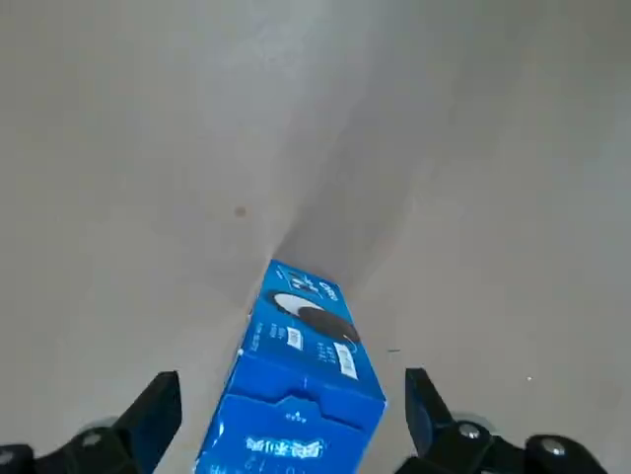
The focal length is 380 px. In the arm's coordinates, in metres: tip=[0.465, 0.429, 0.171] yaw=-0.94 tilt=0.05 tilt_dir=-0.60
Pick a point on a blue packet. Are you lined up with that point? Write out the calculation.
Blue packet: at (301, 381)
Going straight down, the gripper lands at: (295, 372)
Gap right in the picture ≈ 0.002 m
Gap up in the picture ≈ 0.002 m
Picture right, in the arm's axes = (cos(yaw), sin(yaw)) = (cos(-0.94), sin(-0.94)) = (0.590, -0.808)
Picture up, in the arm's axes = (-sin(yaw), cos(yaw)) = (0.808, 0.590)
Move = gap right × picture right + gap up × picture up = 0.002 × (0.590, -0.808) + 0.002 × (0.808, 0.590) = (0.003, 0.000) m
Target = tip + move = (0.465, 0.429) + (0.003, 0.000) = (0.468, 0.429) m
Length of the move = √(0.003² + 0.000²) = 0.003 m
Lined up (within 0.02 m)? 0.003 < 0.02, so yes
